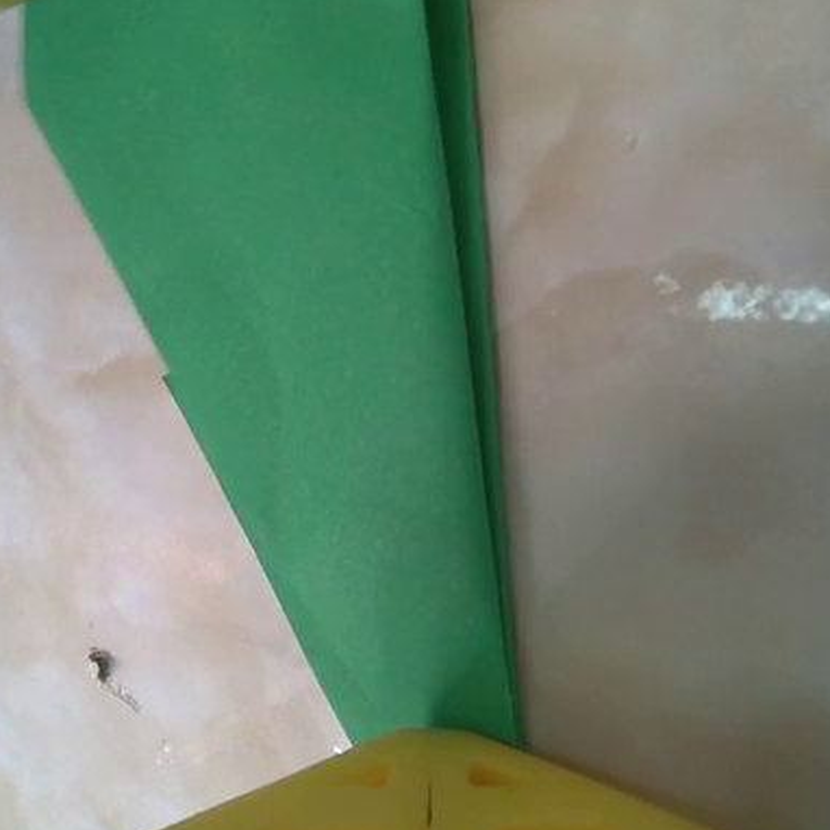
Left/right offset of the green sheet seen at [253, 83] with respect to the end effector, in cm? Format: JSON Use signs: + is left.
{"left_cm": 1.9}
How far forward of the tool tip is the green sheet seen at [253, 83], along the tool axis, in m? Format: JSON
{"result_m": 0.028}
